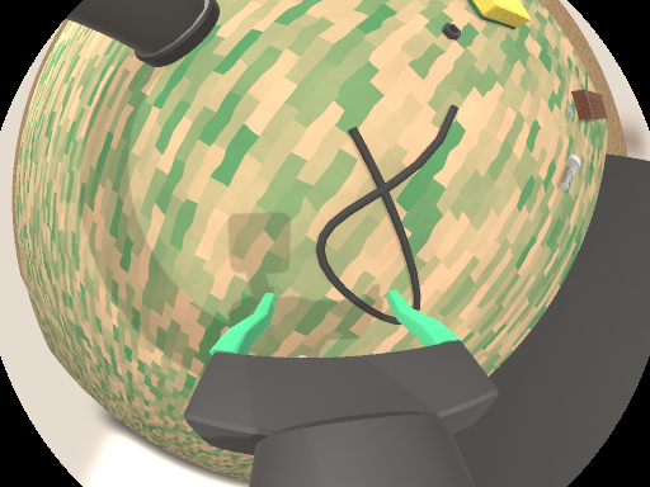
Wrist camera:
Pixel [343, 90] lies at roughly 13 cm from the camera.
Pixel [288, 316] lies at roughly 18 cm from the camera.
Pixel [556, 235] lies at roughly 17 cm from the camera.
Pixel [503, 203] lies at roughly 16 cm from the camera.
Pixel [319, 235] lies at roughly 16 cm from the camera.
